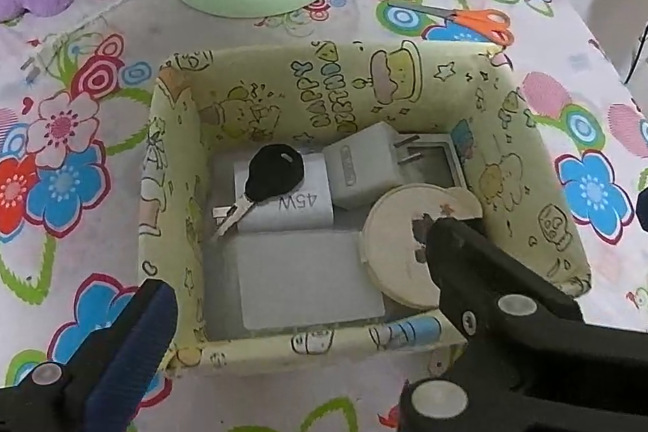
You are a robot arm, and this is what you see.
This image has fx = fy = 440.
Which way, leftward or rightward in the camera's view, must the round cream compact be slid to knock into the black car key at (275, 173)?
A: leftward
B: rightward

A

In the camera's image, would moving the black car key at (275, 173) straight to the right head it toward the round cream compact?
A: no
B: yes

B

